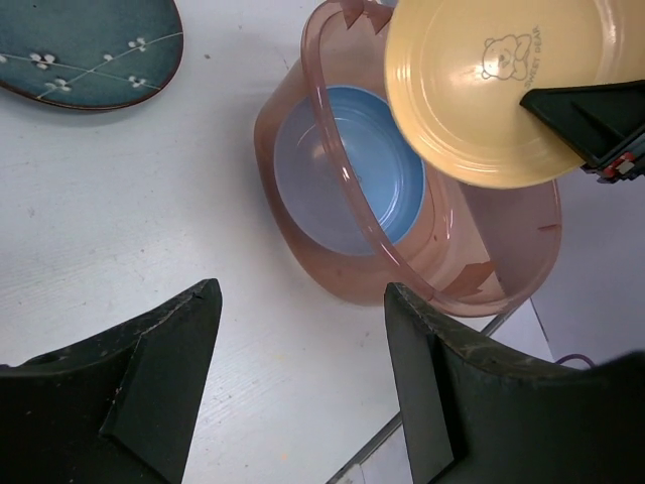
How far is it, along the gripper's heading, from the fingertips to the dark teal plate at [82, 54]? Measure in cm. Return JSON.
Answer:
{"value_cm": 28.0}
Should the end effector go left or right so it's aligned with the dark teal plate at [82, 54]? Return JSON.
Answer:
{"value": "left"}
The distance from the gripper fingertips to the yellow plate at [465, 59] is what? Measure in cm. Return JSON.
Answer:
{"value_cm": 27.7}
